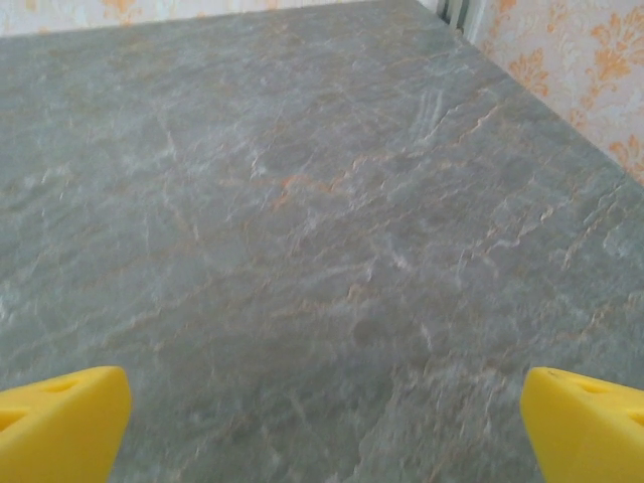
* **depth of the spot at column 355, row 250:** 20.2cm.
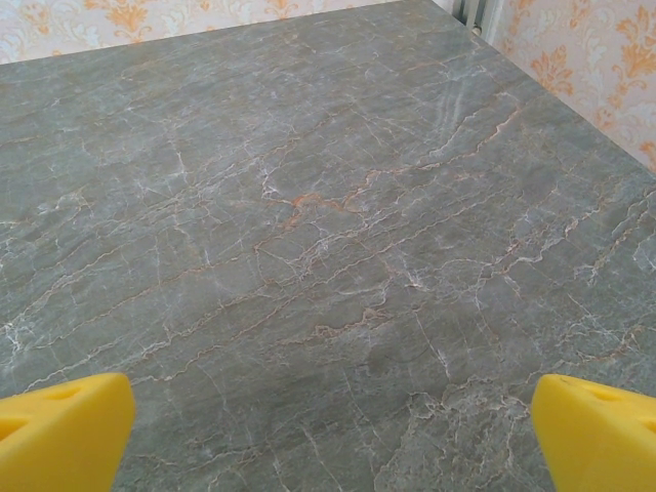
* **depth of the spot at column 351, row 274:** 19.8cm.
